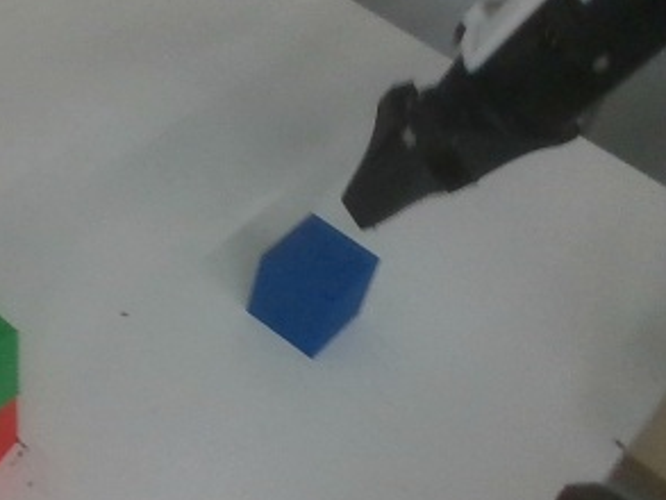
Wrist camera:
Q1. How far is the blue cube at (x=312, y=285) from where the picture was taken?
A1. Approx. 22.4 in.

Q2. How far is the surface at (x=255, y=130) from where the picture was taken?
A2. Approx. 28.4 in.

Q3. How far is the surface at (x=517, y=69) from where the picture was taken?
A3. Approx. 17.6 in.

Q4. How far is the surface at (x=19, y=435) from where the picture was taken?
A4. Approx. 20.6 in.

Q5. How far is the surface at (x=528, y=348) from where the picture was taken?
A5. Approx. 25.3 in.

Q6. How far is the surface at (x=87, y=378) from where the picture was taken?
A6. Approx. 21.9 in.

